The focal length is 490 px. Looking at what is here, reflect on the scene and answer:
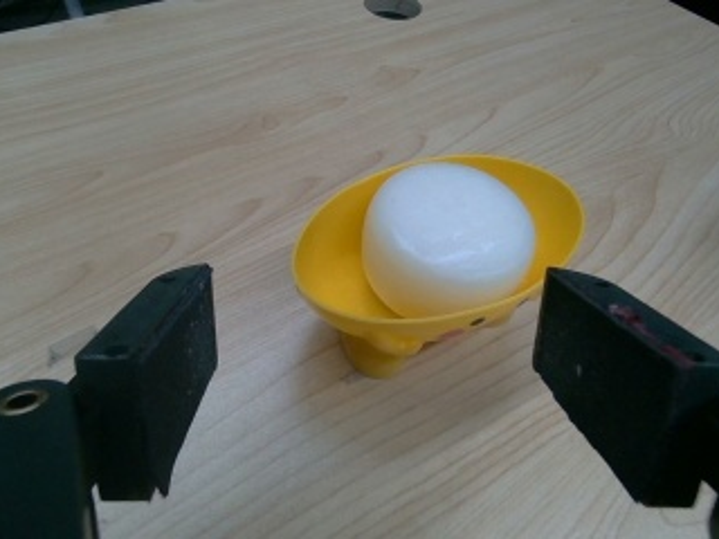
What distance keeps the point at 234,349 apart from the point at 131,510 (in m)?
0.072

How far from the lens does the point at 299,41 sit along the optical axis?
1.213ft

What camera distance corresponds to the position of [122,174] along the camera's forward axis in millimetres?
266

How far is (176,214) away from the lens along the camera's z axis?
0.253 metres

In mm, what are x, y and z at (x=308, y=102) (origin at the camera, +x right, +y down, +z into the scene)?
(-34, -112, 325)

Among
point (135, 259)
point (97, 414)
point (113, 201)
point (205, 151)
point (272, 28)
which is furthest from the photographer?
point (272, 28)

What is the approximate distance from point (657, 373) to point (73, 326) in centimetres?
21.8

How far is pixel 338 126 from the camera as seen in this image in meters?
0.312

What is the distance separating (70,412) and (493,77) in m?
0.373

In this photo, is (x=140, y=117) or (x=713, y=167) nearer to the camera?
(x=140, y=117)

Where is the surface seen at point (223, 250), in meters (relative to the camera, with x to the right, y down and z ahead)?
(-0.069, -0.010, 0.243)

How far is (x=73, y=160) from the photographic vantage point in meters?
0.268

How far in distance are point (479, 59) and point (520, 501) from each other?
31.6cm

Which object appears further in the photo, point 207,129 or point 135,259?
point 207,129

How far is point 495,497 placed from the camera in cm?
19.0

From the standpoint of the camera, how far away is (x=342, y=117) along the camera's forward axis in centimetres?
31.9

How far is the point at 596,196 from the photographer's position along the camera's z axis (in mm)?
299
